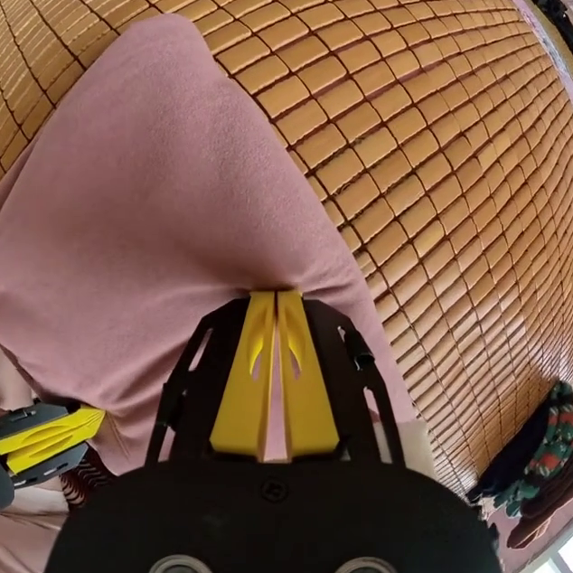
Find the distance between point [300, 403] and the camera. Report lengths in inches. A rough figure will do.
The depth of point [300, 403] is 3 inches.
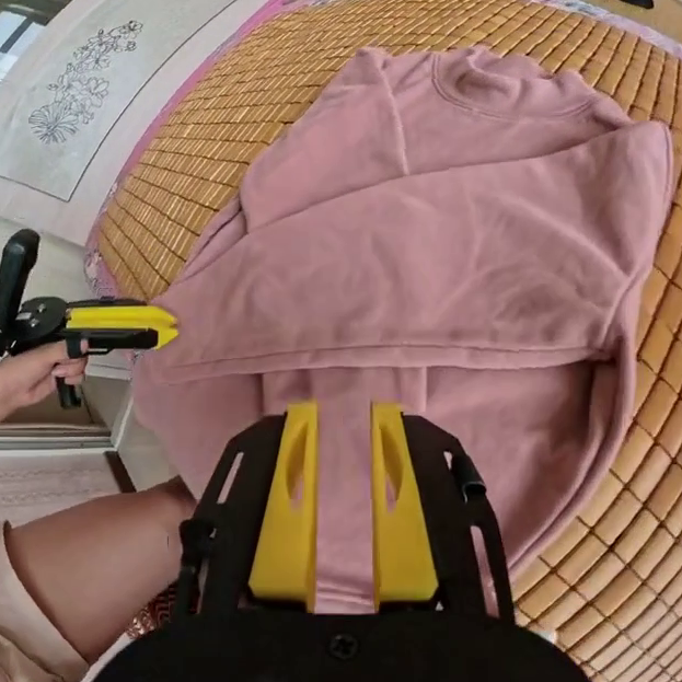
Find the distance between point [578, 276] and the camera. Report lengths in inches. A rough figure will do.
The depth of point [578, 276] is 7 inches.
